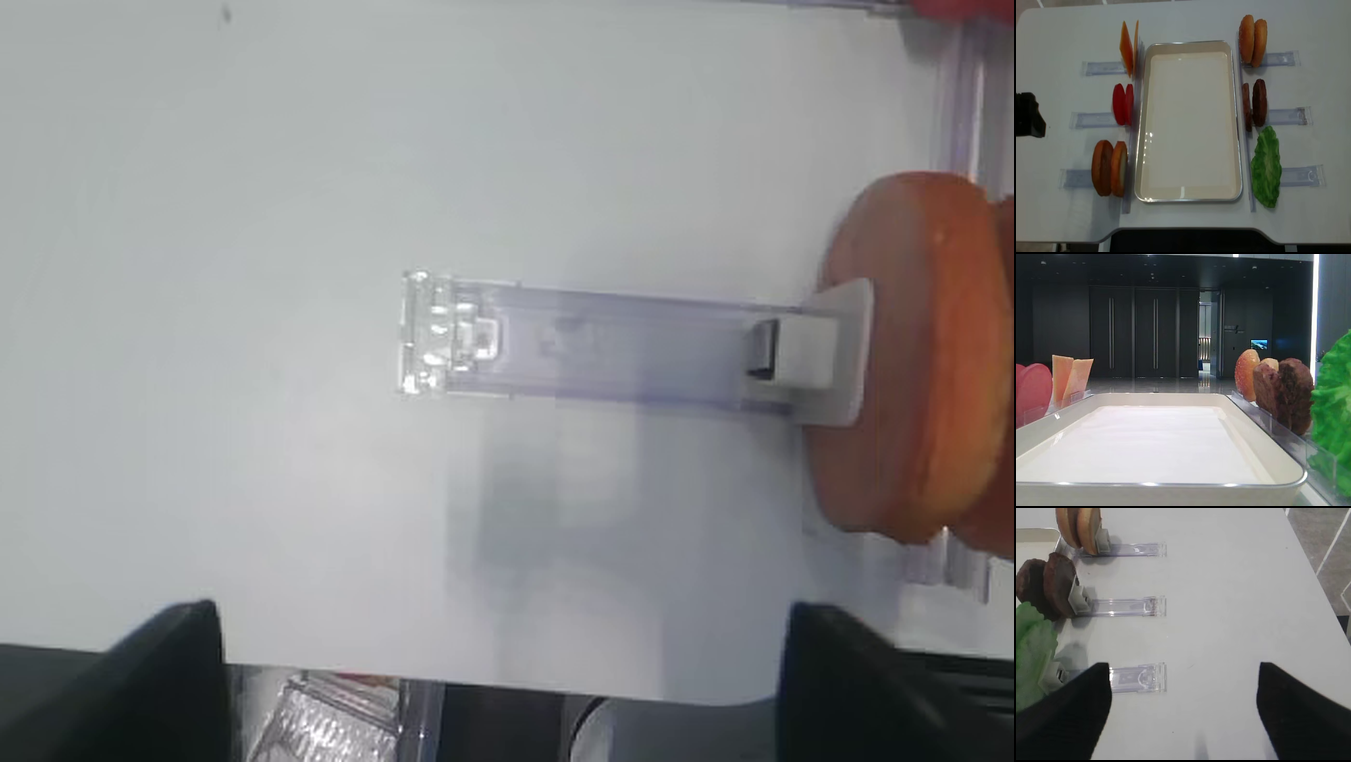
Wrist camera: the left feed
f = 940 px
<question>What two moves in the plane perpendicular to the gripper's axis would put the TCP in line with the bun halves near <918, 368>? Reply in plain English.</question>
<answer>9.5 cm to the right and 0.3 cm up to line up with the bun halves near <918, 368>.</answer>
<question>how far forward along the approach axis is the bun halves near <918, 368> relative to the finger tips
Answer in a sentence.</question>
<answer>It's 9.9 cm.</answer>
